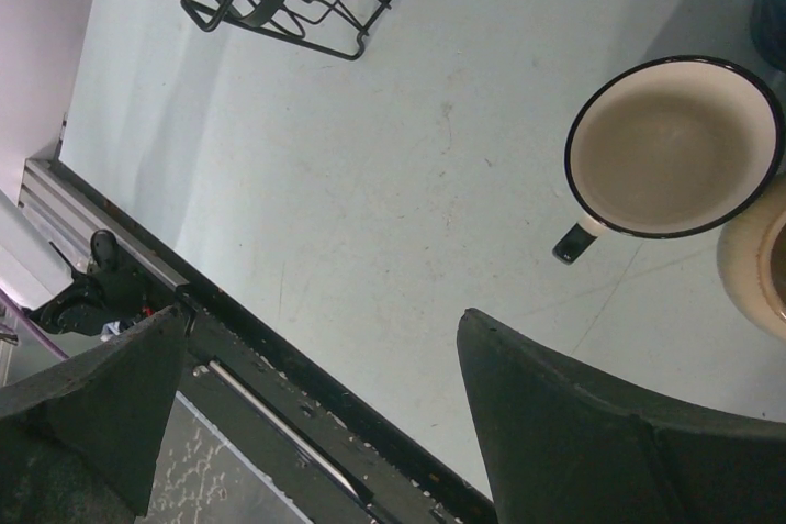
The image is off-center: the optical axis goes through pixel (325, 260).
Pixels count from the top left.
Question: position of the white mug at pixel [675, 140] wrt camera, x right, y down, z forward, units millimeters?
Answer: 224, -77, 300

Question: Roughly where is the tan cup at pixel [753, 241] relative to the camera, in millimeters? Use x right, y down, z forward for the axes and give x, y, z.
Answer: 209, -9, 229

